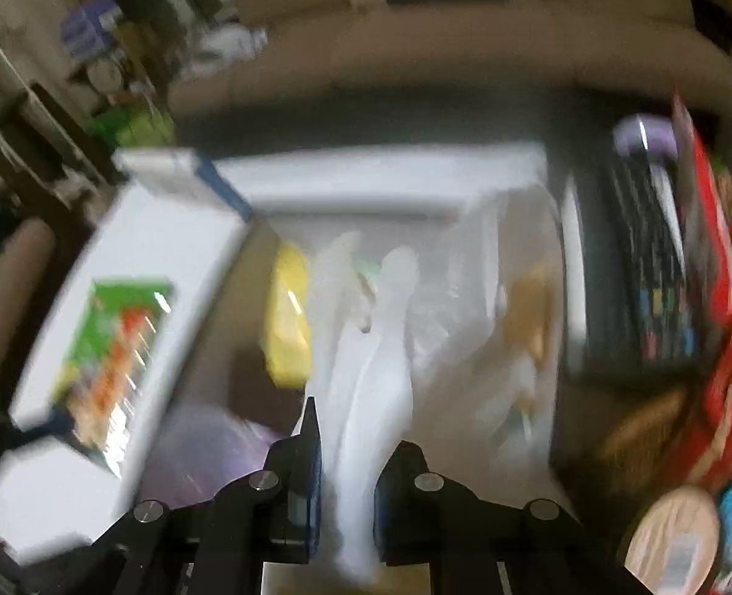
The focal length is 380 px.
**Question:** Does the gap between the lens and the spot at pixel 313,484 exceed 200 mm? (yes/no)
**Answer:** no

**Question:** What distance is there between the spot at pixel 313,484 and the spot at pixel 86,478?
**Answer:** roughly 500 mm

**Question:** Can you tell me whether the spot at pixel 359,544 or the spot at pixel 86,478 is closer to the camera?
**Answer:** the spot at pixel 359,544

